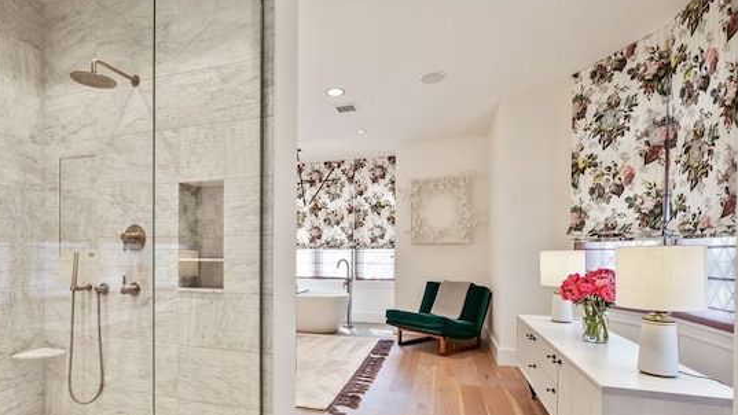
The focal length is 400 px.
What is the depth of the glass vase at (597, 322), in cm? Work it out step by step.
Opposite edges: (595, 302), (595, 343)
Real span ≈ 23.3 cm
Span in the image = 343 - 302 = 41 px
Depth = focal length × real span / span in the image = 400 × 23.3 / 41 = 227.3 cm
